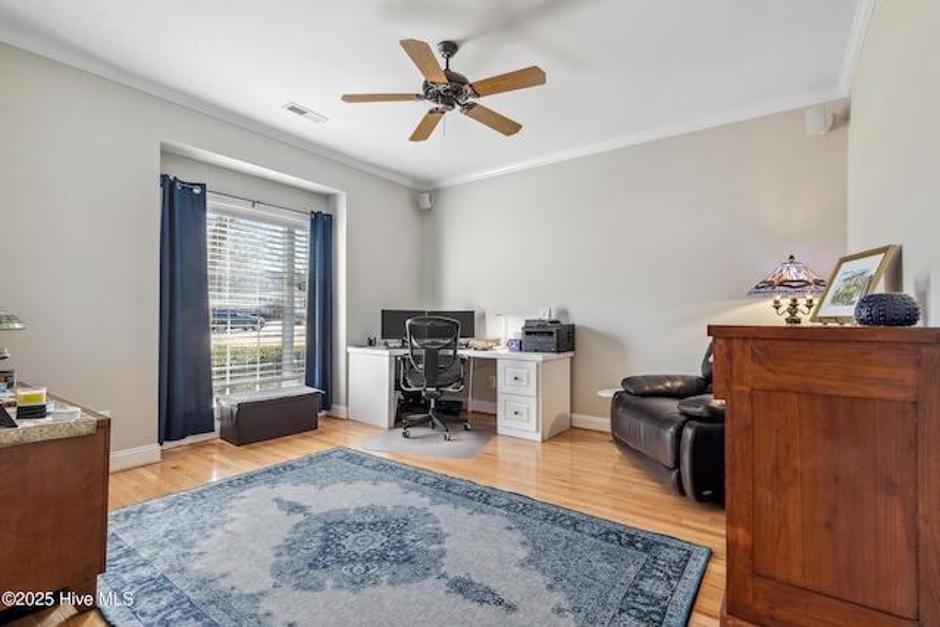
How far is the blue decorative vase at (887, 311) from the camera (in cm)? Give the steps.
Opposite edges: (854, 309), (920, 309)
True size ≈ 19.1 cm
Size in the image = 920 - 854 = 66 px
Focal length ≈ 430 px
Depth = focal length * true size / size in the image = 430 * 19.1 / 66 = 124.4 cm
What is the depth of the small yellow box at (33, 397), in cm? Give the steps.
Opposite edges: (16, 397), (46, 396)
True size ≈ 11.5 cm
Size in the image = sqrt((46 - 16)^2 + (397 - 396)^2) = 30 px
Depth = focal length * true size / size in the image = 430 * 11.5 / 30 = 164.8 cm
